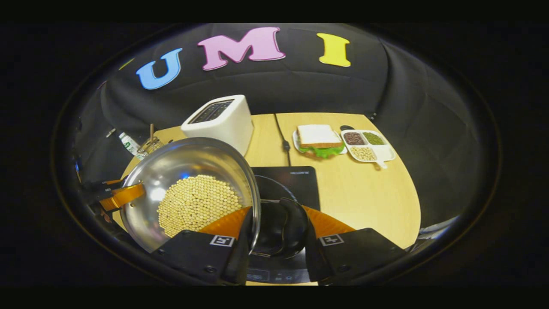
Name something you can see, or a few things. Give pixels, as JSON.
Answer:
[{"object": "cooktop", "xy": [295, 180]}]

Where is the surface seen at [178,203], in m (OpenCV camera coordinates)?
(-0.174, 0.079, 0.172)

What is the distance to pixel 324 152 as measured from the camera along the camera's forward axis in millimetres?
291

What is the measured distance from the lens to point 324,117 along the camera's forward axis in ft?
1.46

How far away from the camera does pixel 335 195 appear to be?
0.773ft

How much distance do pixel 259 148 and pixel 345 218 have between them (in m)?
0.29

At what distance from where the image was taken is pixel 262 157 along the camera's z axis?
0.32 m

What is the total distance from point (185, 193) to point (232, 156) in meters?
0.13

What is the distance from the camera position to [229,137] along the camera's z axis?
25.5 centimetres

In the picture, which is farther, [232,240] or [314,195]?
[314,195]

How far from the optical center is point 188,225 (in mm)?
145

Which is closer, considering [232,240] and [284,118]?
[232,240]

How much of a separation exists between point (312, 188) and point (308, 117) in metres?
0.33

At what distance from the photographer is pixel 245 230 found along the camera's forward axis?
88mm

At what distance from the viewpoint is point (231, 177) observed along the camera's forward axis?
0.628 ft

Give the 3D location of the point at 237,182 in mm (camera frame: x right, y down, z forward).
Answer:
(-56, 30, 187)

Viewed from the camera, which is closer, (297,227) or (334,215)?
(297,227)

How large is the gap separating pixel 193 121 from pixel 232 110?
0.10 meters
